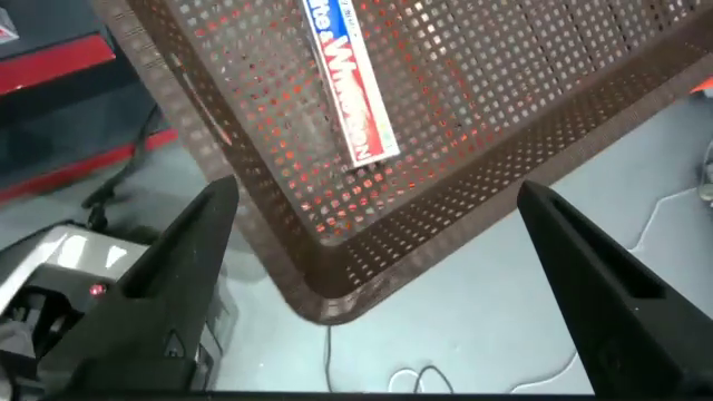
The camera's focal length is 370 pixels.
i need the depth for pixel (321, 170)
I need it in inches. Round it. Return JSON. -> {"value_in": 12}
the depth at pixel (265, 109), in inches? Round it. Return JSON. -> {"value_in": 12}
What is the depth value of pixel (697, 247), in inches? Round it. Return JSON. -> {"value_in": 46}
closer to camera: pixel (541, 67) or pixel (630, 236)? Return JSON. -> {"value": "pixel (541, 67)"}
Who's farther from the camera here, pixel (475, 64) or pixel (250, 285)? Return JSON. -> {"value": "pixel (250, 285)"}
Give the 3D distance separating pixel (630, 236) and pixel (321, 170). I need it in inches. Round it. Return JSON. -> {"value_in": 47}
